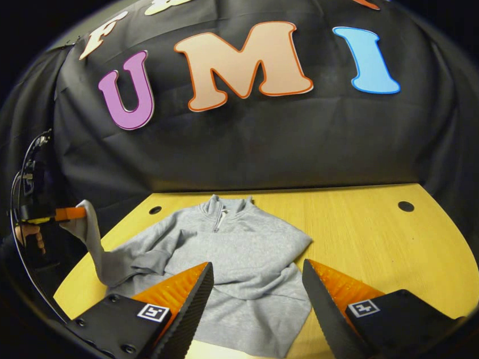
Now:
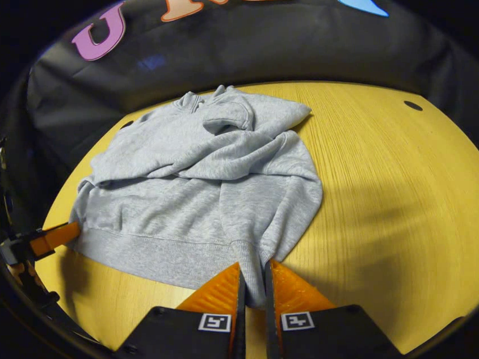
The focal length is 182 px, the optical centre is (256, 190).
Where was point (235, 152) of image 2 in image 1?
[254, 285]
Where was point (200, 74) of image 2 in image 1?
[223, 176]
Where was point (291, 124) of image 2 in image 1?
[294, 257]
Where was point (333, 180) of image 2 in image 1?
hidden
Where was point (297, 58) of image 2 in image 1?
[307, 169]
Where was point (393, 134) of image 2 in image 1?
[375, 254]
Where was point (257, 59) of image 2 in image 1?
[273, 169]
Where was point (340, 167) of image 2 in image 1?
hidden
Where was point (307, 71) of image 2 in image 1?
[315, 181]
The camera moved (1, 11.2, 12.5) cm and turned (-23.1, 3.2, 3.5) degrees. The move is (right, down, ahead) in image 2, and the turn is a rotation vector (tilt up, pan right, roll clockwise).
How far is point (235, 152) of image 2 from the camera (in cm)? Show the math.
In image 1: (254, 285)
Lens distortion: too large to triangulate
Depth by eye ≈ 19.6 cm
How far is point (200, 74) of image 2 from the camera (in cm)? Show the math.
In image 1: (223, 176)
Lens distortion: too large to triangulate
Depth by eye ≈ 42.6 cm
